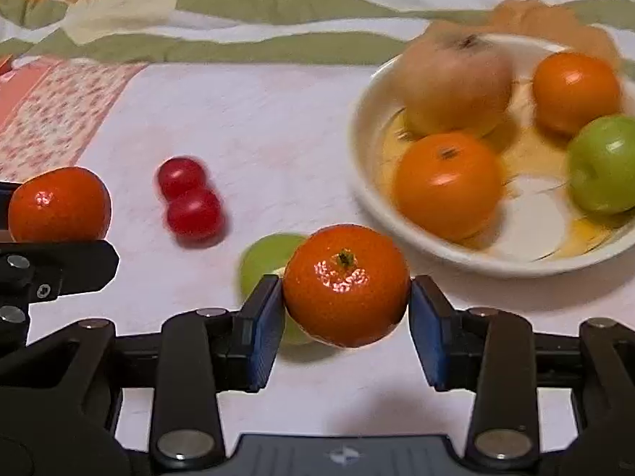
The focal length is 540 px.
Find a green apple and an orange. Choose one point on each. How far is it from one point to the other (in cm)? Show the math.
Green apple: at (614, 157), depth ≈ 25.4 cm
Orange: at (344, 281), depth ≈ 12.9 cm
Difference across the image ≈ 14.4 cm
Depth difference = 25.4 - 12.9 = 12.5 cm
Distance = sqrt(difference across the image^2 + depth difference^2) = sqrt(14.4^2 + 12.5^2) = 19.1 cm
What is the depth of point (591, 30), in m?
0.699
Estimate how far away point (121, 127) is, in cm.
38.8
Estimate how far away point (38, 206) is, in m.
0.158
